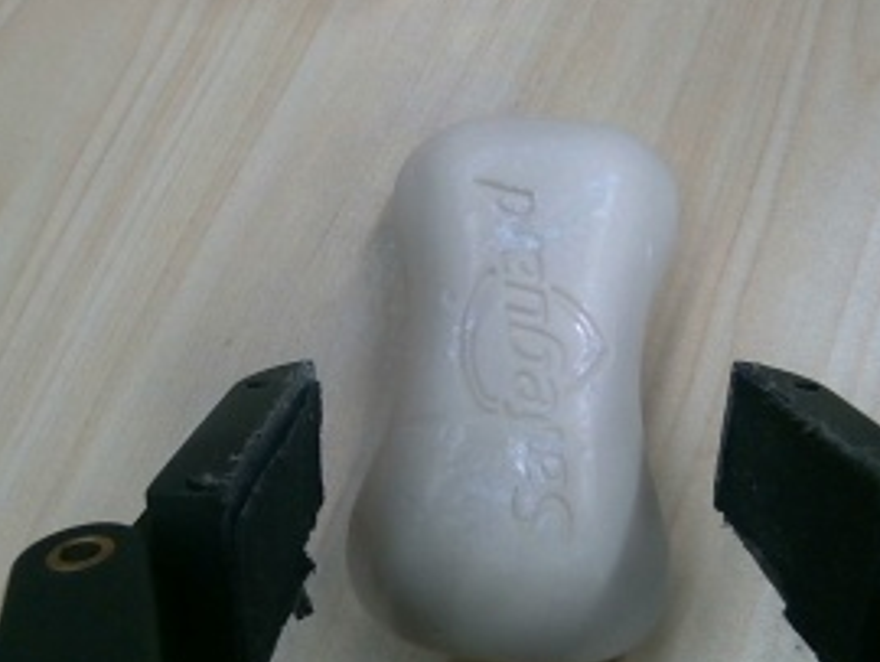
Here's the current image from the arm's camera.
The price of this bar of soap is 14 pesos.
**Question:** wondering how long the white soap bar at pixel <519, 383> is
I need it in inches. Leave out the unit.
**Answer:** 3.4

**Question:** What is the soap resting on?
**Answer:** The soap is on a light wood-grain surface.

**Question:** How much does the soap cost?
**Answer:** 14 pesos.

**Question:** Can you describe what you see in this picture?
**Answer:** A white bar of Safeguard soap lies on a light wood-grain surface between two black gripper fingers.

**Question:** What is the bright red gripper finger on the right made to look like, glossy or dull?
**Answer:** That finger is black, not red.

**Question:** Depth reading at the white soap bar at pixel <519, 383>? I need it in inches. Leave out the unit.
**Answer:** 4.2

